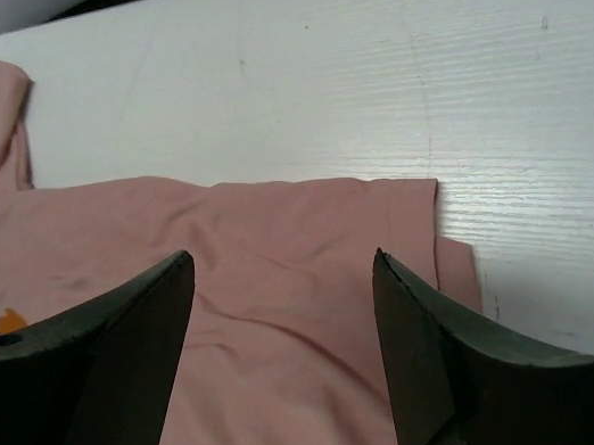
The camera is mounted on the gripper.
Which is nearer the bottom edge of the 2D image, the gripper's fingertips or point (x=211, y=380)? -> point (x=211, y=380)
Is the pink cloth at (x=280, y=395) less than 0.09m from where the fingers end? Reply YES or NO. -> NO
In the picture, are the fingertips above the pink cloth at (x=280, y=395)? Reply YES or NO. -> YES
